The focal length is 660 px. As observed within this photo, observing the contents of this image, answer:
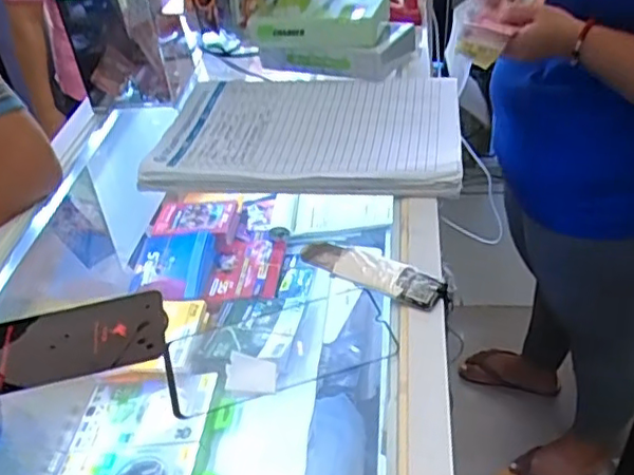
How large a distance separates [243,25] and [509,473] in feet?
4.048

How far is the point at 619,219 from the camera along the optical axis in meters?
1.047

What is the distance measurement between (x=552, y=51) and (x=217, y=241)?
23.35 inches

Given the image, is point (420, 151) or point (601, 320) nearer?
point (420, 151)

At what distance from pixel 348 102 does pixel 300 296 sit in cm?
25.5

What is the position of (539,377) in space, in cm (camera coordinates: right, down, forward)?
(59.2, 37.3, 175.4)

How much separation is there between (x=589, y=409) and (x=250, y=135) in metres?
1.131

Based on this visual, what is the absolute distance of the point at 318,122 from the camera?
0.676 m

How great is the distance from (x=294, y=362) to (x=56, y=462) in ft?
0.923

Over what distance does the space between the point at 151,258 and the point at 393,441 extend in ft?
1.985

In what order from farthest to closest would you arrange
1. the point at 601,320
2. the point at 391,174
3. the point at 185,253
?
the point at 601,320
the point at 185,253
the point at 391,174

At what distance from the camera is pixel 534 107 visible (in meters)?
1.009

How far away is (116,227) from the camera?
0.873 metres

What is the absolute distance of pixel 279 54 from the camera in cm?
78.6

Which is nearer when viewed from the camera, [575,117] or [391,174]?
[391,174]

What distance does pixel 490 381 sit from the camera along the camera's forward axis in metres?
1.784

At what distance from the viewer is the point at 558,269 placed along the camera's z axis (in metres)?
1.180

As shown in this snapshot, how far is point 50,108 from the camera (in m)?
1.748

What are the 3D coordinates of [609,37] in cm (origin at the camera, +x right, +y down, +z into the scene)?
(38.6, -26.5, 87.1)

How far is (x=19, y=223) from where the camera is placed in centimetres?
61.2

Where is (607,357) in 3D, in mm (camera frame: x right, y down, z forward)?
(594, 245, 1348)

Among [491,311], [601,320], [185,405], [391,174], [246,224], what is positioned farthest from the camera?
[491,311]

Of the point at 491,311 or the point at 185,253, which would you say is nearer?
the point at 185,253
